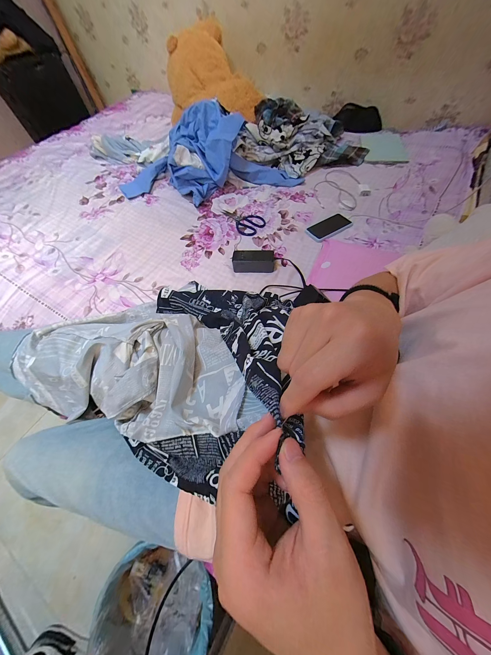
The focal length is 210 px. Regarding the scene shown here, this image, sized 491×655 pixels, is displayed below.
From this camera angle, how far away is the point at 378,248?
69.5cm

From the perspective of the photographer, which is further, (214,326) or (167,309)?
(167,309)

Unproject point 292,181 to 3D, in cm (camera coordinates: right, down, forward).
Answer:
(20.5, -63.3, 93.1)

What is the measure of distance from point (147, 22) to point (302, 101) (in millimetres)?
952

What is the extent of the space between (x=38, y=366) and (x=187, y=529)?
436mm

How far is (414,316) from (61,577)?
1193 mm

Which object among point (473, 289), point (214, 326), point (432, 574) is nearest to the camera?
point (432, 574)

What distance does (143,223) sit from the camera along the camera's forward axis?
2.765 feet

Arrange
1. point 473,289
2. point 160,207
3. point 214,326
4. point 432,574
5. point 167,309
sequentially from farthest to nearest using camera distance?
1. point 160,207
2. point 167,309
3. point 214,326
4. point 473,289
5. point 432,574

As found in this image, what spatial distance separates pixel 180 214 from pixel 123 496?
88.2 centimetres

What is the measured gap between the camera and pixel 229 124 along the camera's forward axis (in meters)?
0.783

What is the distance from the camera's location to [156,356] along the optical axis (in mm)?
407

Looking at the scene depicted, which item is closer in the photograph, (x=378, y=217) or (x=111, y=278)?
(x=111, y=278)

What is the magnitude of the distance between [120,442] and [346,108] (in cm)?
174.5

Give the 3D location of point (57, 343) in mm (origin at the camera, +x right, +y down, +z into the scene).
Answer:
(-385, 32, 440)

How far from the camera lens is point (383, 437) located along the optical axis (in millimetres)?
220

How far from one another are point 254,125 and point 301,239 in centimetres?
62.6

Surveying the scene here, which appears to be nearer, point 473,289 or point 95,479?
point 473,289

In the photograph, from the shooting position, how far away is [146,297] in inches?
25.82

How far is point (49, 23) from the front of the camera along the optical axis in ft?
4.439

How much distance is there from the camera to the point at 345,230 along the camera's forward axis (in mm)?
757

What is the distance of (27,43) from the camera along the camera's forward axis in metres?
1.258

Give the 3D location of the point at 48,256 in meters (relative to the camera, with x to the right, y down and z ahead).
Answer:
(-0.694, -0.250, 0.755)
